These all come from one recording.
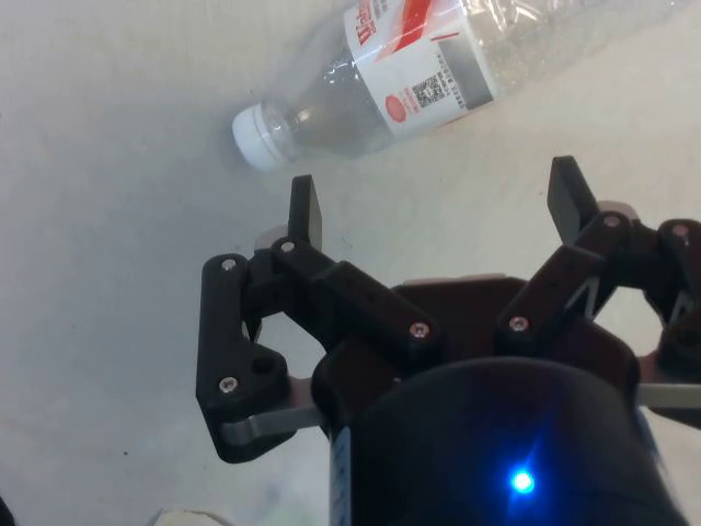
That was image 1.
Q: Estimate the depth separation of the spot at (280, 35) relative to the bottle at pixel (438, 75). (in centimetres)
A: by 4.8 cm
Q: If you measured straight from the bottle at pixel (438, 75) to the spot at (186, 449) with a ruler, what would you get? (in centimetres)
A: My estimate is 39.0 cm.
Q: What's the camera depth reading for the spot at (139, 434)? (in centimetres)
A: 53.6 cm from the camera.
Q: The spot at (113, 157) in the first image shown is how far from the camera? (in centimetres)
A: About 37.5 cm.
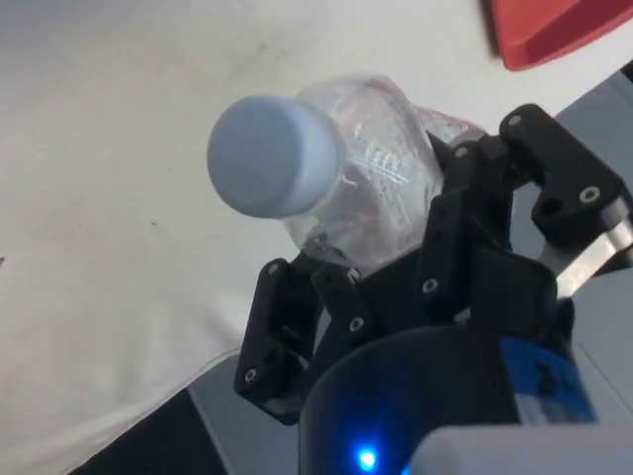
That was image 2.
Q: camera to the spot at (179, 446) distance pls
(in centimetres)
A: About 133.2 cm.
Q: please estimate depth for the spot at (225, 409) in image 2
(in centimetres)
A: It's about 139.2 cm away.
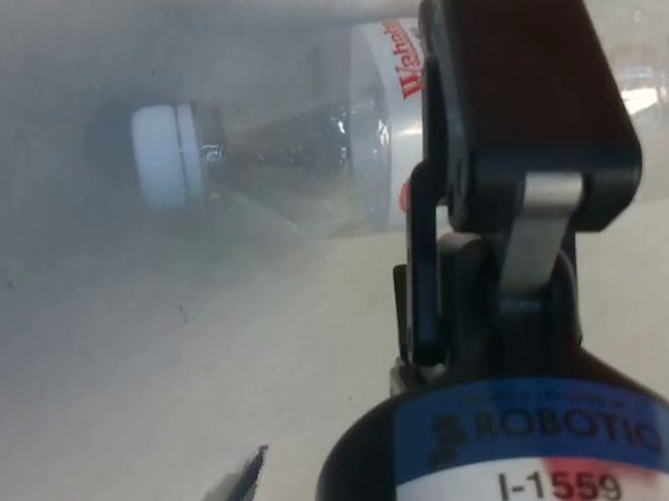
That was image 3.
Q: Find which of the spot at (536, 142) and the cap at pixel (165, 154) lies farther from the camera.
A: The cap at pixel (165, 154) lies farther out.
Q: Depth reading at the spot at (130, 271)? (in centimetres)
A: It's 32.3 cm away.
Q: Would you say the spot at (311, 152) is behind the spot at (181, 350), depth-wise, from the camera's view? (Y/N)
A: N
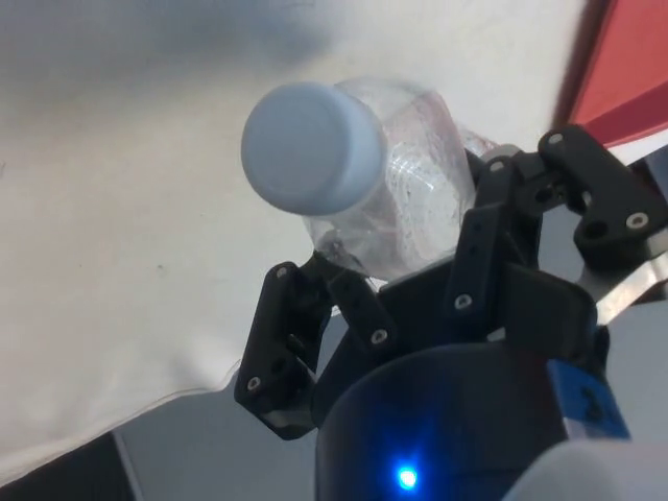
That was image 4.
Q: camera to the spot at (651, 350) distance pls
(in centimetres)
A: Its depth is about 110.4 cm.
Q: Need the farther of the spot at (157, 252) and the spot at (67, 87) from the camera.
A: My answer is the spot at (157, 252).
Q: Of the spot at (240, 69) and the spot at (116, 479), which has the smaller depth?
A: The spot at (240, 69) sits closer.
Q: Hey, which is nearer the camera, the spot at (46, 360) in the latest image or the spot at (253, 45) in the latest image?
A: The spot at (253, 45) in the latest image sits closer.
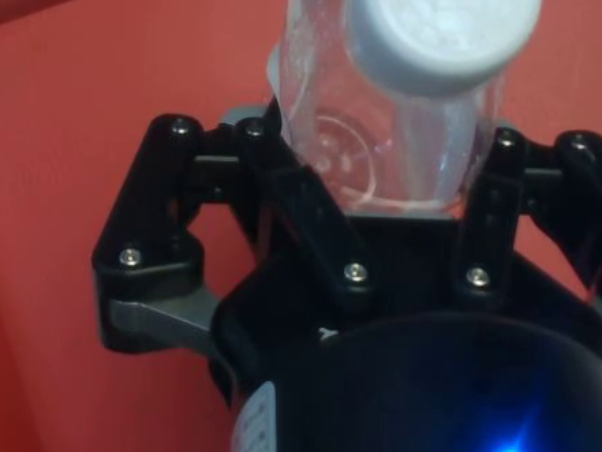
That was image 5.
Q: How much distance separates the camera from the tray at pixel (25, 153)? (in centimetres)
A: About 36.6 cm from the camera.
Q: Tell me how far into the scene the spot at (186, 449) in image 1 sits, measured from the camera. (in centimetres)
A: About 55.0 cm from the camera.
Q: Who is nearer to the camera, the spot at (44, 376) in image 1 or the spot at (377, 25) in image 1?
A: The spot at (377, 25) in image 1 is nearer the lens.
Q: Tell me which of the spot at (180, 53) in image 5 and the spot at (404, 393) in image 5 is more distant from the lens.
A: Farther: the spot at (180, 53) in image 5
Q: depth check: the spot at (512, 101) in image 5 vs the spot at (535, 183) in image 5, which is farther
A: The more distant is the spot at (512, 101) in image 5.
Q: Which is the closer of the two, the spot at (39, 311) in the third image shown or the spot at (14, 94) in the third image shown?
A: Pretty sure it's the spot at (14, 94) in the third image shown.
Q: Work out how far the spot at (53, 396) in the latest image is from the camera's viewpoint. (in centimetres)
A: The camera is 36.0 cm from the spot at (53, 396) in the latest image.
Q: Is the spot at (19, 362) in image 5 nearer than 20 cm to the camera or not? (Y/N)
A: N
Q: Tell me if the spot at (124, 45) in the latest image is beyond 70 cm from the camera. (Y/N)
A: N
